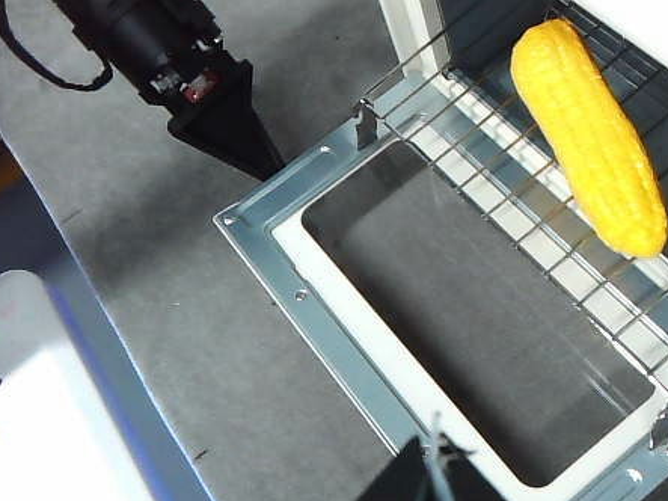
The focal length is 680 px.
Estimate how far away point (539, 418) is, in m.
0.39
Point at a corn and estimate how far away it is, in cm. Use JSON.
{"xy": [587, 135], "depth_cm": 34.3}
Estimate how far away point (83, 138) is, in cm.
53.2
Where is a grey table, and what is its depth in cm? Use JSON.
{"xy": [317, 400], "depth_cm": 41.5}
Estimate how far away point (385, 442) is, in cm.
36.5
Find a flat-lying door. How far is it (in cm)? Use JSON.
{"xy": [436, 285], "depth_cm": 43.0}
